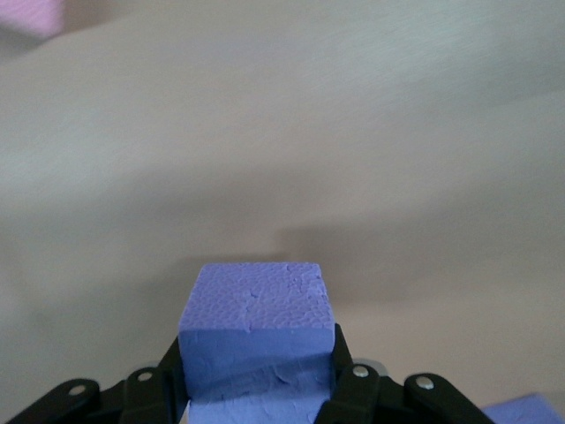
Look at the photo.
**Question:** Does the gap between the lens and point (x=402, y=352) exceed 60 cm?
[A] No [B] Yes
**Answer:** A

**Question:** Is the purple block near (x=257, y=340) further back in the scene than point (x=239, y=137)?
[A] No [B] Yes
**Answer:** A

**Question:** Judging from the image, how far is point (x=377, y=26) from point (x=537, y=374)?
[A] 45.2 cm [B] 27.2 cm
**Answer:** B

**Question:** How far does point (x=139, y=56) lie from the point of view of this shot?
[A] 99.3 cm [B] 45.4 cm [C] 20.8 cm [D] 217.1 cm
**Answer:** C

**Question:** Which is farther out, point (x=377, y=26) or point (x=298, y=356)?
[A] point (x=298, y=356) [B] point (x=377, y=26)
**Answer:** B

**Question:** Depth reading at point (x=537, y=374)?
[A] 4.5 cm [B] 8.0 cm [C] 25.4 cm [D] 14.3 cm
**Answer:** C

